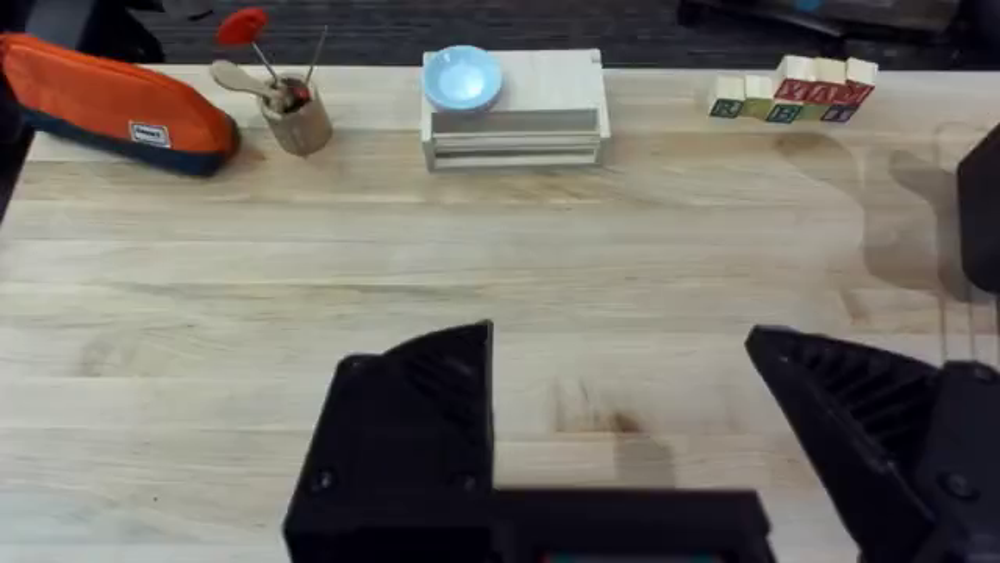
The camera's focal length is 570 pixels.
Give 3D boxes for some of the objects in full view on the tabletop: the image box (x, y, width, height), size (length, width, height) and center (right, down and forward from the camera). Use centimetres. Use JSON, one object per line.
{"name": "white wooden box", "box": [420, 50, 189, 120], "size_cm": [18.2, 10.9, 5.3], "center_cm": [1.5, -17.6, 60.0]}

